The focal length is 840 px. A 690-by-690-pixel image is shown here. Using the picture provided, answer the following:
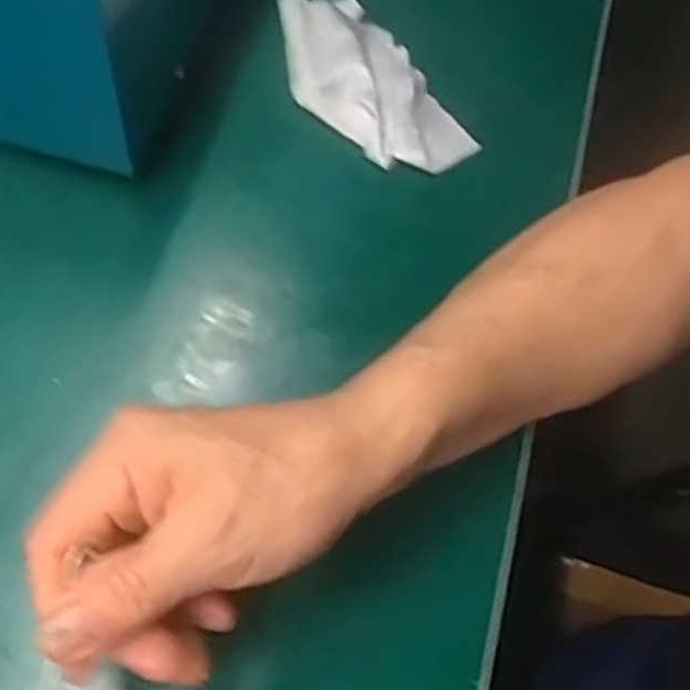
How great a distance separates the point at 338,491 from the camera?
280 mm

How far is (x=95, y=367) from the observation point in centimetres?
38.5

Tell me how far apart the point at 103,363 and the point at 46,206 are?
0.09 meters

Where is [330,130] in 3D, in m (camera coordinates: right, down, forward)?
(-0.008, -0.116, 0.457)

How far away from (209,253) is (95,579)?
7.70 inches

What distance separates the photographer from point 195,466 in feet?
0.89

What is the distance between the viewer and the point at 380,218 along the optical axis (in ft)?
1.43

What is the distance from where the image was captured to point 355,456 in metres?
0.29

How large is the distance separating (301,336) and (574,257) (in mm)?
133

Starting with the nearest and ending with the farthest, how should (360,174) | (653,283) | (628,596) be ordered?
(653,283), (360,174), (628,596)

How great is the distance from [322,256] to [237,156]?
0.236ft

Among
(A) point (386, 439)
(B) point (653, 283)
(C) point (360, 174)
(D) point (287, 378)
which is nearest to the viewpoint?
(A) point (386, 439)

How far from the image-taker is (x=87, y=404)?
1.241ft

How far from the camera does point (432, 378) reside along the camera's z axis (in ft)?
1.01

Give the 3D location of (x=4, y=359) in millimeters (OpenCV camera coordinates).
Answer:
(-156, 7, 381)

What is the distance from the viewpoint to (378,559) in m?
0.40

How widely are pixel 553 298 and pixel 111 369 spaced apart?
7.82 inches

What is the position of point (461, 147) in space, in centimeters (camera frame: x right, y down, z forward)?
(6.4, -10.8, 46.3)

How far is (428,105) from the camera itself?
0.47m

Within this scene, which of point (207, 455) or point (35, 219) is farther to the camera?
point (35, 219)

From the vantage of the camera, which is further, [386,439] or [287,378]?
[287,378]

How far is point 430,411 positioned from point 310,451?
5.0cm
